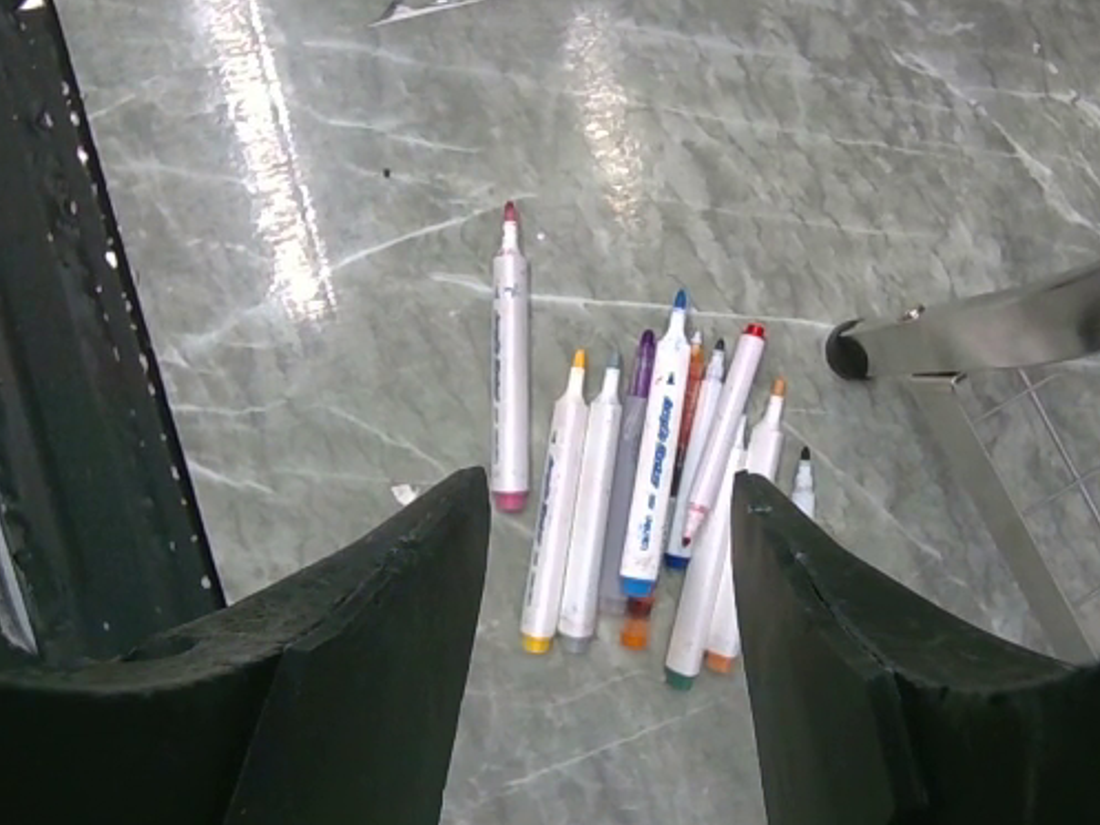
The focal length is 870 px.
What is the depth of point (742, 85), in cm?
33.7
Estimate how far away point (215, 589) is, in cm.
31.4
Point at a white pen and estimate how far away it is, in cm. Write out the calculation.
Location: (567, 421)
Endpoints: (534, 651), (580, 351)
Apparent size = sqrt((580 - 534)^2 + (651 - 351)^2) = 304 px
Actual size: about 11.1 cm
Distance from the camera = focal length * actual size / apparent size = 870 * 11.1 / 304 = 31.8 cm
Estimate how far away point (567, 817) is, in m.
0.33
